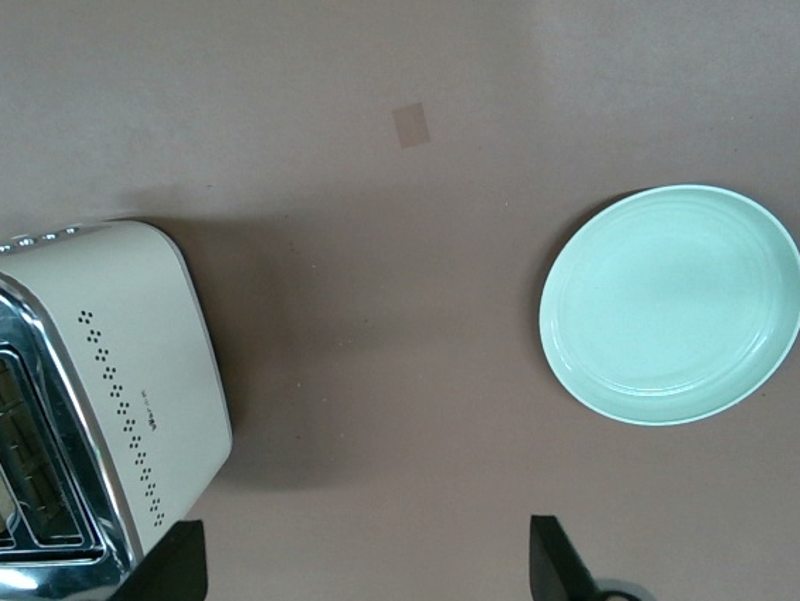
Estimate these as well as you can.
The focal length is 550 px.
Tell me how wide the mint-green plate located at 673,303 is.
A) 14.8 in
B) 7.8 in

B)

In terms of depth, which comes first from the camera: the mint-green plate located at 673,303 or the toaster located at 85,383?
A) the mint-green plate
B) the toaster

B)

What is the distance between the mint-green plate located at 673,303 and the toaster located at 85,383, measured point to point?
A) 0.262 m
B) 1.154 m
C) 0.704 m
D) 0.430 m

D)

